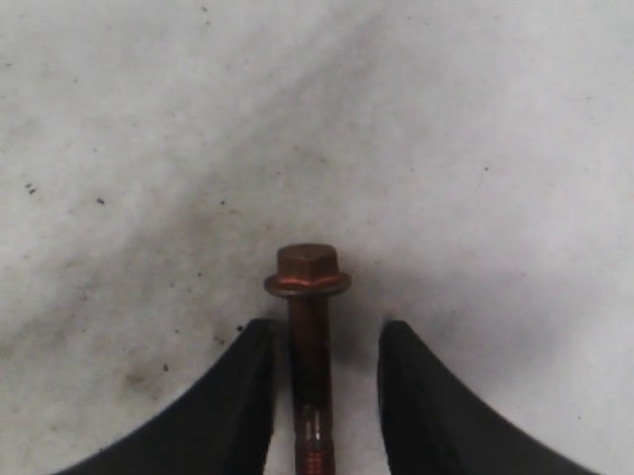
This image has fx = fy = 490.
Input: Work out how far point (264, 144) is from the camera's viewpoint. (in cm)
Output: Approximately 11.8 centimeters.
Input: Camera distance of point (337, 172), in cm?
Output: It's roughly 12.2 centimeters from the lens.
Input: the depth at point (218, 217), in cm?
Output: Roughly 11.7 centimeters.
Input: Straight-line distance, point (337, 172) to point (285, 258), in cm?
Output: Roughly 2.7 centimeters.
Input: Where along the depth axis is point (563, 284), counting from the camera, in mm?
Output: Its depth is about 136 millimeters.
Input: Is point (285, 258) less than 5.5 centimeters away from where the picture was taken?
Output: no
